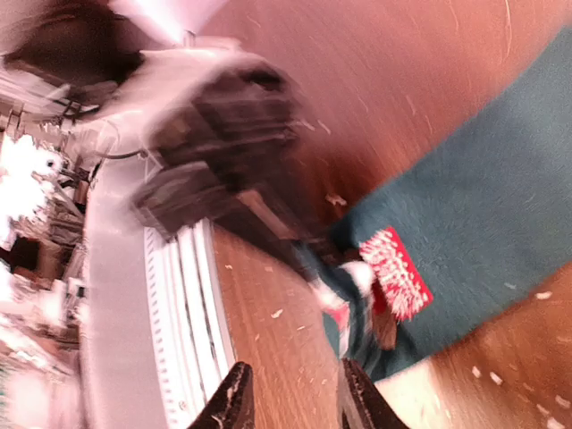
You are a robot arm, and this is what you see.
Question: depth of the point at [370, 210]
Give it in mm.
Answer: 162

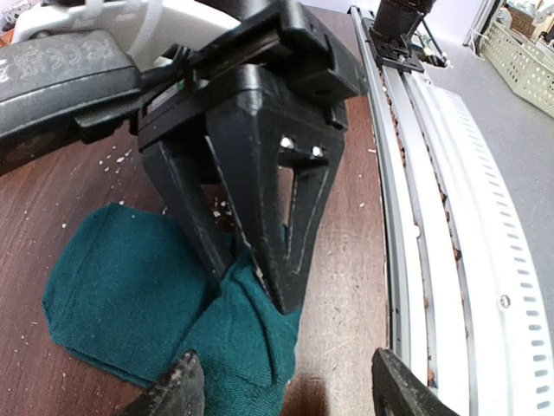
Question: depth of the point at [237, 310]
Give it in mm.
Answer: 99

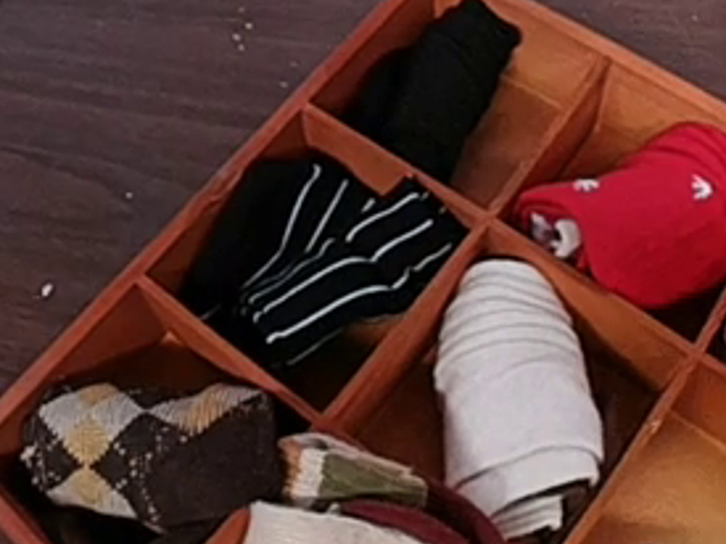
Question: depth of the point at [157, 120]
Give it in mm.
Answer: 388

